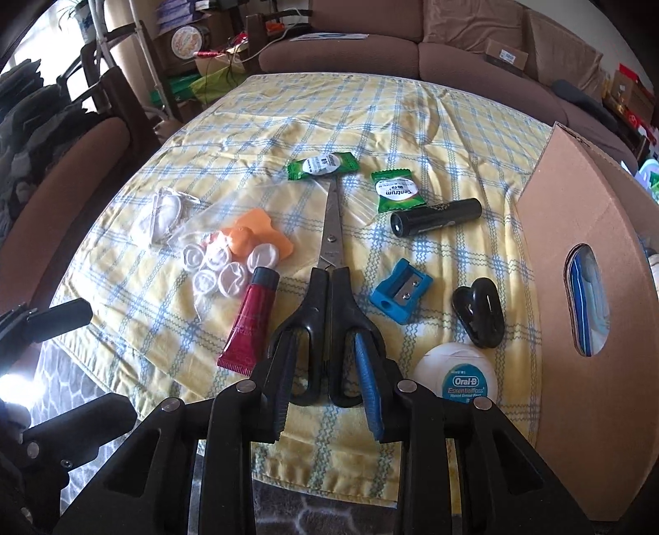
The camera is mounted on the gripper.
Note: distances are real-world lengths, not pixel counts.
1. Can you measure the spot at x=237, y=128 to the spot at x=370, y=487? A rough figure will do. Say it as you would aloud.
Thirty-four centimetres.
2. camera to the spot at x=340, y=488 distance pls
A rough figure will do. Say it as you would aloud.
Nine centimetres.
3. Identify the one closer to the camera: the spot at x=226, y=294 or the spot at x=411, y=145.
The spot at x=226, y=294.
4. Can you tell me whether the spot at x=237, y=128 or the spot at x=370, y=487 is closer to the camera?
The spot at x=370, y=487.
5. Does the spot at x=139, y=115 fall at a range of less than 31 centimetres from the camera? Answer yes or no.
No.
